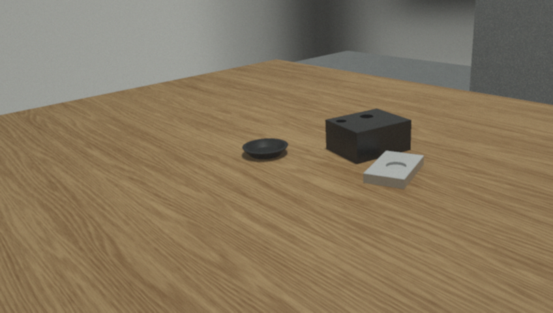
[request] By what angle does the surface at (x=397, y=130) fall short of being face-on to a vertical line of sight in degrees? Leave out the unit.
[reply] 90
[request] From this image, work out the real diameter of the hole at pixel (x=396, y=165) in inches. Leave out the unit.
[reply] 0.9
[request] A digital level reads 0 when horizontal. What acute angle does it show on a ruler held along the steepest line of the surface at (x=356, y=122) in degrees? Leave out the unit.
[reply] 0
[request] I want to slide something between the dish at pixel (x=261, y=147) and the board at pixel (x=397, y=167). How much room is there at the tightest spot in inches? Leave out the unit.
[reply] 4.8
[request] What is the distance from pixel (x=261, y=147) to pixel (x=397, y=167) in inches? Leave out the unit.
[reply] 7.7
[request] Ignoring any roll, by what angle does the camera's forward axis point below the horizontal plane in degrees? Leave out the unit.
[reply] 21
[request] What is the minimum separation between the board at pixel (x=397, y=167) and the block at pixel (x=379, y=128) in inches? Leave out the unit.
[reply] 0.3
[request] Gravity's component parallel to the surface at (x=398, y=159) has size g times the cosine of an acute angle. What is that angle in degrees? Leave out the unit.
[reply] 88
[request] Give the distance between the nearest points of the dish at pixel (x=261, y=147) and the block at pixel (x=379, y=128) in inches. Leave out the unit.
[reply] 2.0
